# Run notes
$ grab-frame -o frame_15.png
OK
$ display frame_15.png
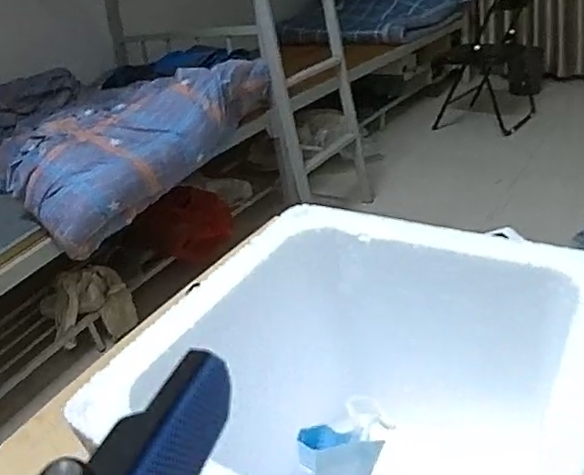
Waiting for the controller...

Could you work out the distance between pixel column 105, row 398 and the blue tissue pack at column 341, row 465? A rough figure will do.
Between pixel column 105, row 398 and the blue tissue pack at column 341, row 465, the distance is 11 centimeters.

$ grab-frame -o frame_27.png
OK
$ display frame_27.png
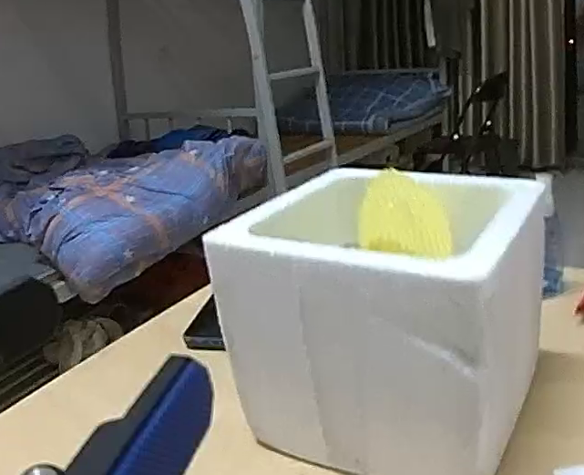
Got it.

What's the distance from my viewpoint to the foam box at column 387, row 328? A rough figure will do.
From the viewpoint of this photo, the foam box at column 387, row 328 is 28 centimeters away.

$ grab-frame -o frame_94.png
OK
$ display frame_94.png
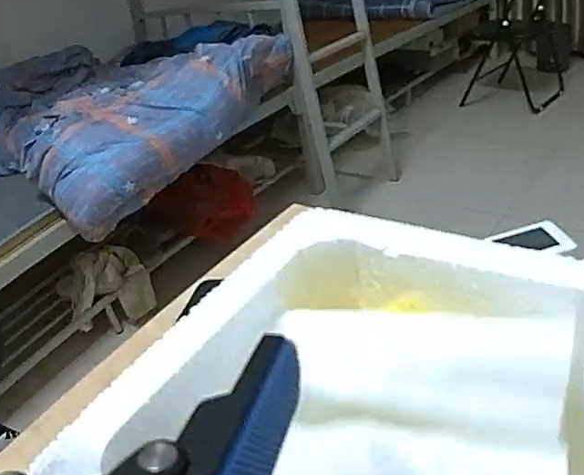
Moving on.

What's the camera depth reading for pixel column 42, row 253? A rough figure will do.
In camera coordinates, pixel column 42, row 253 has a depth of 133 centimeters.

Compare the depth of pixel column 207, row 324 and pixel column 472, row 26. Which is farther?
Of pixel column 207, row 324 and pixel column 472, row 26, the more distant from the viewpoint is pixel column 472, row 26.

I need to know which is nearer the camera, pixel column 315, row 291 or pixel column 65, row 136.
Depth-wise, of pixel column 315, row 291 and pixel column 65, row 136, the nearer is pixel column 315, row 291.

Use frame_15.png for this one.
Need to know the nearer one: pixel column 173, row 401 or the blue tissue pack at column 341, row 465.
Pixel column 173, row 401 and the blue tissue pack at column 341, row 465 differ in depth, and the closer of them is pixel column 173, row 401.

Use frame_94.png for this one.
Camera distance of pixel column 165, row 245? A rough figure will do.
Pixel column 165, row 245 appears at a camera distance of 183 centimeters.

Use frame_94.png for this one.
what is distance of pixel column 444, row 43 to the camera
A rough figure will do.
In camera coordinates, pixel column 444, row 43 has a depth of 293 centimeters.

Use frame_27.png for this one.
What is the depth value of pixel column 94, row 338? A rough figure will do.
The estimated depth of pixel column 94, row 338 from the camera is 175 centimeters.

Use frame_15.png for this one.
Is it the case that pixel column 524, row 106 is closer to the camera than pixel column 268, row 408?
no

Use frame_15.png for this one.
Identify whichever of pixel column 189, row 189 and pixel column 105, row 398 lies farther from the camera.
Ranking pixel column 189, row 189 and pixel column 105, row 398 by depth, the farther comes out as pixel column 189, row 189.

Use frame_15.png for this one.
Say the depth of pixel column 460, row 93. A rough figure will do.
Along the camera's viewing axis, pixel column 460, row 93 is 319 centimeters out.

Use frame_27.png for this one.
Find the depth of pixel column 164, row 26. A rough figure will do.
Judging by eye, pixel column 164, row 26 is 282 centimeters from the camera.

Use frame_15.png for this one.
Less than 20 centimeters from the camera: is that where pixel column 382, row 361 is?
no

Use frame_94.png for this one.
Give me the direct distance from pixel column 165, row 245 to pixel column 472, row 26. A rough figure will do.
Measured in 3D, the distance from pixel column 165, row 245 to pixel column 472, row 26 is 233 centimeters.

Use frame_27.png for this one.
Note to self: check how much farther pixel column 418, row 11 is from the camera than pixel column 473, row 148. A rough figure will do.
The depth of pixel column 418, row 11 exceeds that of pixel column 473, row 148 by 68 centimeters.

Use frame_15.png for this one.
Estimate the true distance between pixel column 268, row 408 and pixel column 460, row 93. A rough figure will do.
Taking depth into account, pixel column 268, row 408 and pixel column 460, row 93 are 324 centimeters apart.

